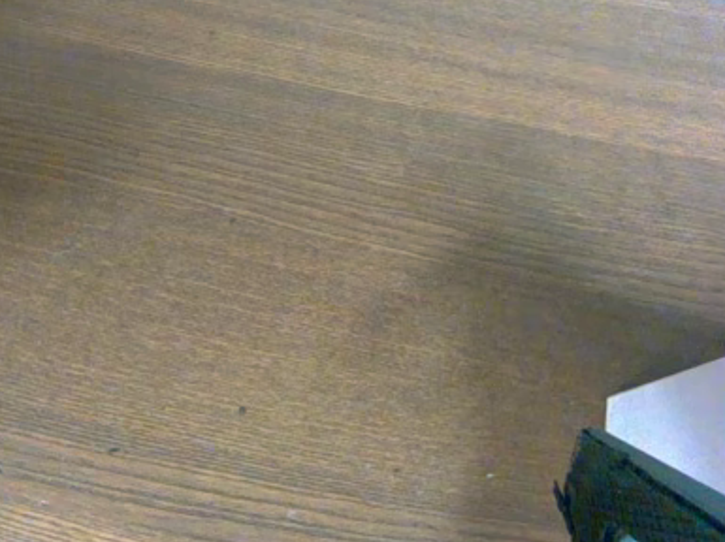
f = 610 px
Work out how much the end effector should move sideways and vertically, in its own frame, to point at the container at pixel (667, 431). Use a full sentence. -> Aligning the claw with the container at pixel (667, 431) in the gripper frame takes 16.9 centimetres to the right and 11.3 centimetres down.
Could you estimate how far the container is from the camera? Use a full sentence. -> The camera is separated from the container by 26.1 centimetres.
